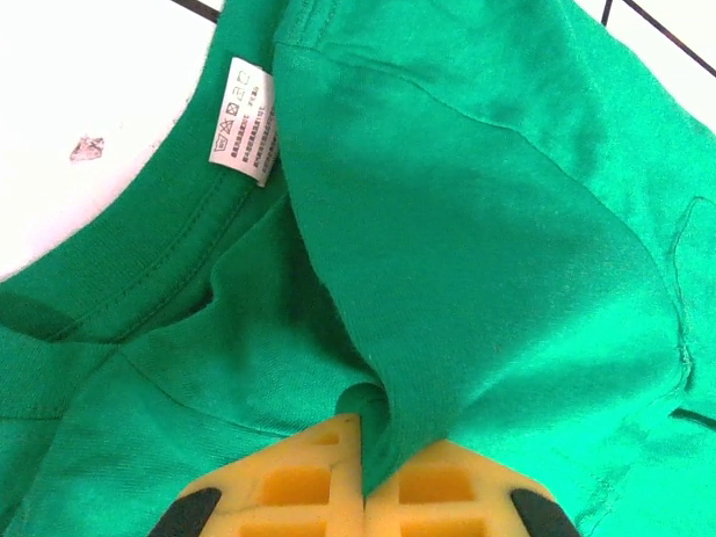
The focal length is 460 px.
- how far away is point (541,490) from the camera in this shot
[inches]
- Roughly 2.5in from the viewpoint.
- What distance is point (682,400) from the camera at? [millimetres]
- Depth: 209mm.
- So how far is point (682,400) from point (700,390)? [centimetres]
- Around 0.9cm.
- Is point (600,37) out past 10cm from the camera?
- Yes
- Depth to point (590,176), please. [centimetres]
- The camera is 18.9cm from point (590,176).
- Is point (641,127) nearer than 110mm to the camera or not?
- No
